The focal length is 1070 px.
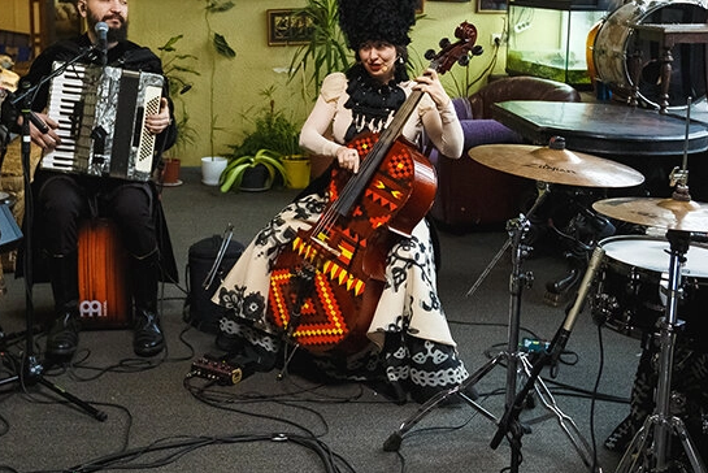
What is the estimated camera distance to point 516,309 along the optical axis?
9.10 feet

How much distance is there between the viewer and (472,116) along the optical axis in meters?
6.32

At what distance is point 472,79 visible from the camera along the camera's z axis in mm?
7510

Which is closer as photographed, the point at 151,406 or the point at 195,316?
the point at 151,406

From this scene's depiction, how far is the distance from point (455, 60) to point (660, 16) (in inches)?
77.2

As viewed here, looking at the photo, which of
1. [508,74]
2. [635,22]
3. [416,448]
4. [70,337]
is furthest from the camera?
[508,74]

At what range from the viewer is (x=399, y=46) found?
3574 mm

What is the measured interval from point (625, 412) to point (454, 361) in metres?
0.57

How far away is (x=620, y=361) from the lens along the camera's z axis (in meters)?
4.01

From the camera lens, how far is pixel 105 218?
3957mm

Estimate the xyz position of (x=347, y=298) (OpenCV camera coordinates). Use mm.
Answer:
(-24, 195, 3417)

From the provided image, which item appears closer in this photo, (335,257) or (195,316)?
(335,257)

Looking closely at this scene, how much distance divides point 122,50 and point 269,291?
41.8 inches

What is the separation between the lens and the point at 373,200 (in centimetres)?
329

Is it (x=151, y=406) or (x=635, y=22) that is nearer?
(x=151, y=406)

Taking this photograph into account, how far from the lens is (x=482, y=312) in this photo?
4.51 metres

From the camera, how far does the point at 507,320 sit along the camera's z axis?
445cm

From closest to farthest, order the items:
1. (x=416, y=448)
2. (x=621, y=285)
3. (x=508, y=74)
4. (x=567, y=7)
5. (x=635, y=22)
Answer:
(x=621, y=285) < (x=416, y=448) < (x=635, y=22) < (x=567, y=7) < (x=508, y=74)

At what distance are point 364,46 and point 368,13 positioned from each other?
0.11 meters

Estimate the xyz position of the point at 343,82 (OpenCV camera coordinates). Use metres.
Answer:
(-0.04, -0.52, 3.66)

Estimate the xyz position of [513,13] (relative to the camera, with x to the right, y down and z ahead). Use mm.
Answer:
(1080, -1522, 7452)

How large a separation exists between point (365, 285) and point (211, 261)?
38.4 inches

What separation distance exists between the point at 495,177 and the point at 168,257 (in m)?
2.31
